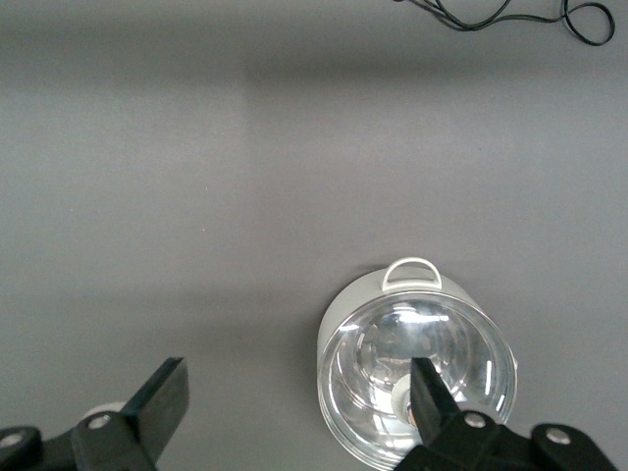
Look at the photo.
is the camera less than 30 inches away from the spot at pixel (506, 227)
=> yes
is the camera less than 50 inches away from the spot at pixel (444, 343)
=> yes
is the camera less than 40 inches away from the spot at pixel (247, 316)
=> yes
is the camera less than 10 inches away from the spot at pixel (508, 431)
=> yes
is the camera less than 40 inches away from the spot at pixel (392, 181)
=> yes
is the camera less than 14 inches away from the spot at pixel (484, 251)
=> no
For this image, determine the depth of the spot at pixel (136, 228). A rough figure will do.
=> 23 inches
